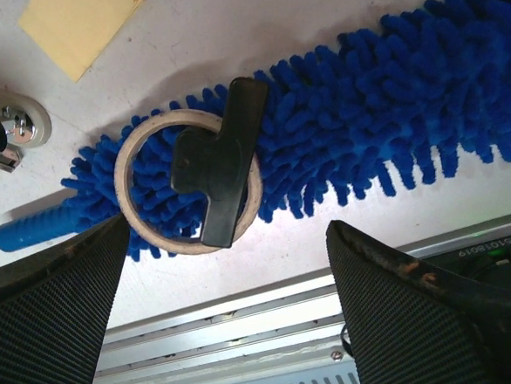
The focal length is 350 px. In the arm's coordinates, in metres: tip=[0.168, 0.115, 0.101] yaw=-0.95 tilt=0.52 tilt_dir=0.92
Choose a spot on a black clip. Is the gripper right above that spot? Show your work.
Black clip: at (211, 162)
Where the gripper would land: (243, 184)
Offset right in the image ≈ -0.018 m
Offset up in the image ≈ 0.012 m
Image right, in the arm's axes = (cos(yaw), sin(yaw)) = (cos(-0.95), sin(-0.95)) = (0.582, -0.813)
Image up, in the arm's axes = (-sin(yaw), cos(yaw)) = (0.813, 0.582)
Move = offset right × image right + offset up × image up = -0.018 × (0.582, -0.813) + 0.012 × (0.813, 0.582) = (-0.001, 0.022) m
New position = tip + move = (0.168, 0.115) + (-0.001, 0.022) = (0.167, 0.137) m
Length of the move = √((-0.001)² + 0.022²) = 0.022 m
Lined up (within 0.02 m)? 0.022 ≥ 0.02, so no
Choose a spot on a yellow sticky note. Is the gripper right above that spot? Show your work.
Yellow sticky note: at (76, 11)
Where the gripper would land: (243, 184)
Offset right in the image ≈ -0.114 m
Offset up in the image ≈ 0.092 m
Image right, in the arm's axes = (cos(yaw), sin(yaw)) = (cos(-0.95), sin(-0.95)) = (0.582, -0.813)
Image up, in the arm's axes = (-sin(yaw), cos(yaw)) = (0.813, 0.582)
Move = offset right × image right + offset up × image up = -0.114 × (0.582, -0.813) + 0.092 × (0.813, 0.582) = (0.008, 0.146) m
New position = tip + move = (0.168, 0.115) + (0.008, 0.146) = (0.176, 0.261) m
Length of the move = √(0.008² + 0.146²) = 0.146 m
Lined up (within 0.02 m)? 0.146 ≥ 0.02, so no
